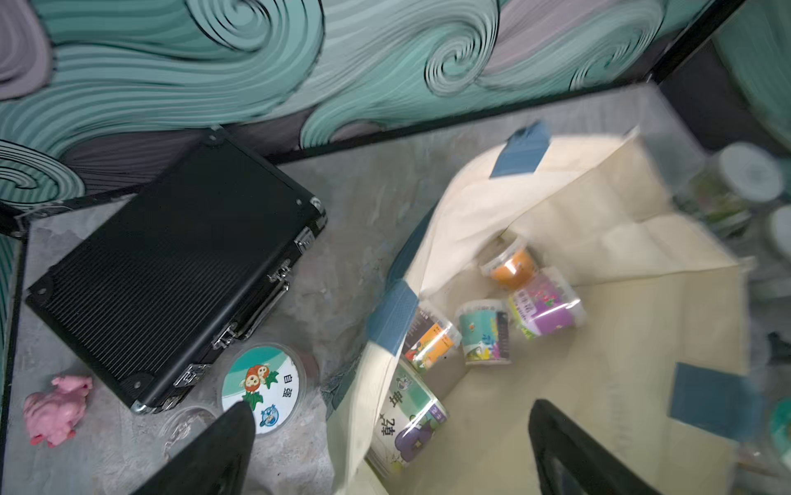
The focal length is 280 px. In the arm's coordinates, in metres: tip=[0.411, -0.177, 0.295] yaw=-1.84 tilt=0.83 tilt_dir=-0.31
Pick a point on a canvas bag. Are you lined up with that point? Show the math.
Canvas bag: at (655, 277)
Spot straight below the gripper: (385, 390)
Error right in the image ~ 0.246 m
Error up in the image ~ 0.081 m
Image right, in the arm's axes = (cos(yaw), sin(yaw)) = (cos(-1.84), sin(-1.84)) = (-0.266, -0.964)
Image up, in the arm's axes = (-sin(yaw), cos(yaw)) = (0.964, -0.266)
Move = error right * image right + error up * image up = 0.246 * (-0.266, -0.964) + 0.081 * (0.964, -0.266) = (0.013, -0.259) m
Goal = tip + move = (0.411, -0.177) + (0.013, -0.259) = (0.424, -0.436) m
Distance to move = sqrt(0.013**2 + (-0.259)**2) = 0.259 m
Lined up (within 0.02 m)? 0.259 >= 0.02, so no
